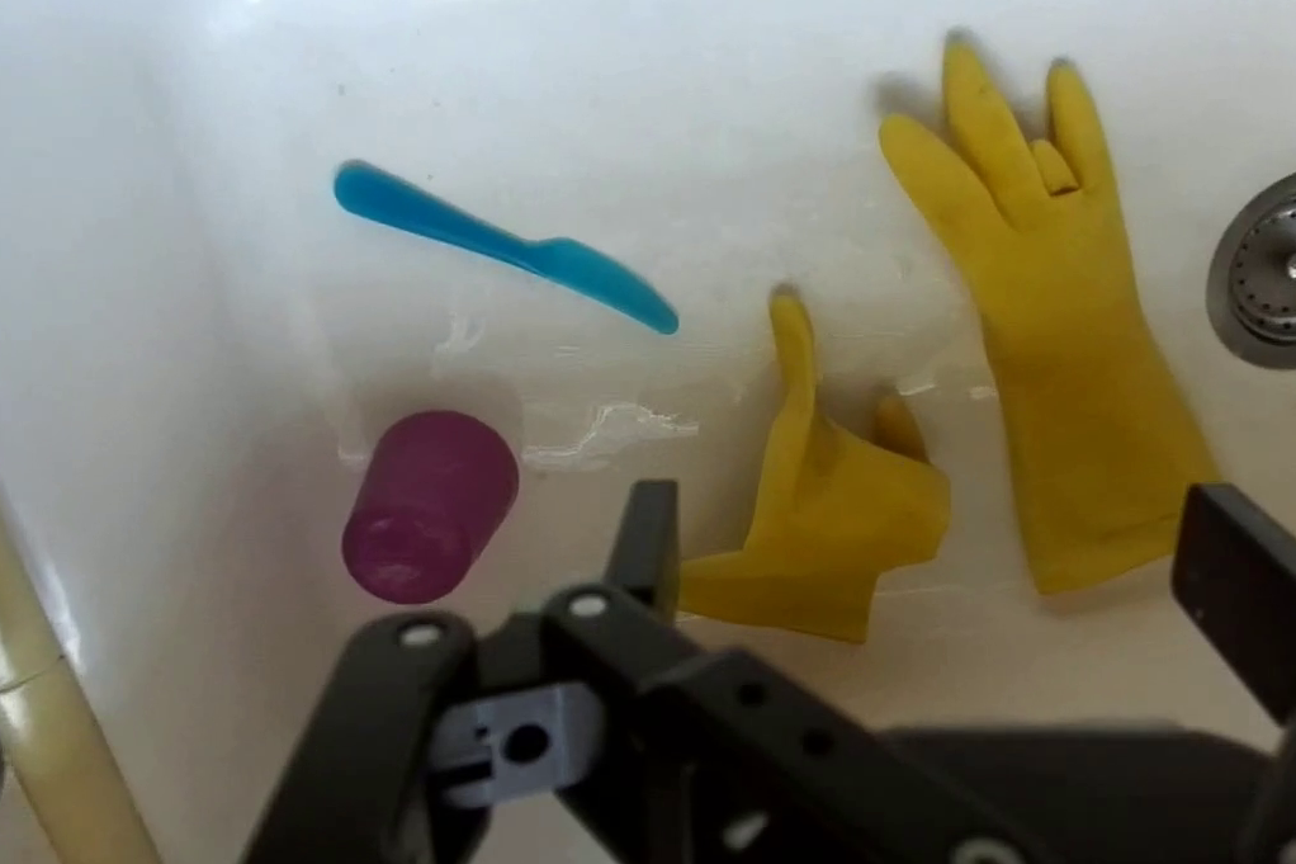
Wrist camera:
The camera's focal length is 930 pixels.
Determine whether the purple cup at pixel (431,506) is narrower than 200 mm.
yes
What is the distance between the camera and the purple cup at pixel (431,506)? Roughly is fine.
Maybe 422 mm.
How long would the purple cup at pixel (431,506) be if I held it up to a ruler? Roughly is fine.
close to 102 mm
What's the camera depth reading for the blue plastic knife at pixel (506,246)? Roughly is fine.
That's 450 mm.
